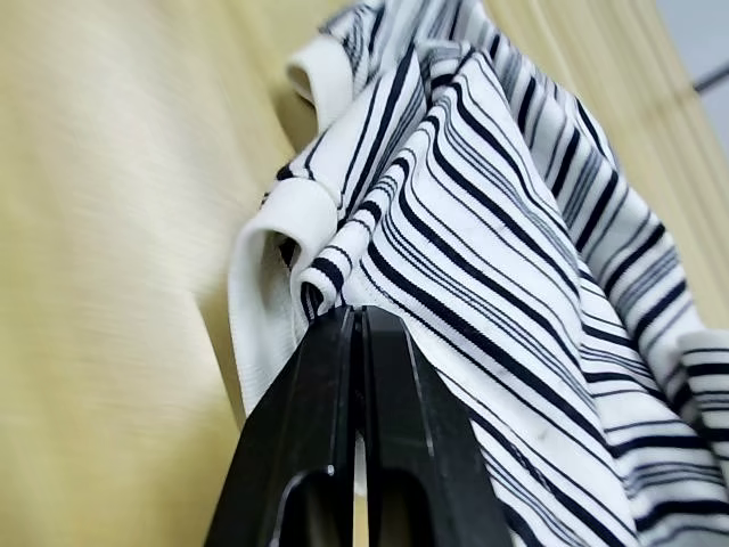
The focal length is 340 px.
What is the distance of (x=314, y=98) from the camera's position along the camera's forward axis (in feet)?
0.391

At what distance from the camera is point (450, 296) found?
4.67 inches

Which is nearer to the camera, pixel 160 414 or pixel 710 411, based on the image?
pixel 160 414

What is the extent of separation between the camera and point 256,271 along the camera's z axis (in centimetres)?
9.0

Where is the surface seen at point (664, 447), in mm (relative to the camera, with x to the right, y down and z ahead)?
(120, 61, 136)

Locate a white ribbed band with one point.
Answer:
(279, 222)

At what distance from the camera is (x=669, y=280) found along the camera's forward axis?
0.525ft

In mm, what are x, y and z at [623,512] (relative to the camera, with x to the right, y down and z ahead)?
(92, 77, 121)

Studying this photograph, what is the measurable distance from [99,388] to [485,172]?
14.8 centimetres

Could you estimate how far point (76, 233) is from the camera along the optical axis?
97mm

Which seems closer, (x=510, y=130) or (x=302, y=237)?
(x=302, y=237)

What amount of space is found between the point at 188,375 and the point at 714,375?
193 mm

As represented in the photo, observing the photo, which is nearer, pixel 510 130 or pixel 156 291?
pixel 156 291

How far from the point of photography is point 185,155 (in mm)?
118

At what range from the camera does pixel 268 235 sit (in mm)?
89

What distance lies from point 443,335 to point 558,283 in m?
0.060

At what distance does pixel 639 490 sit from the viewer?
13.8 centimetres

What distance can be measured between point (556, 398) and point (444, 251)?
0.064 meters
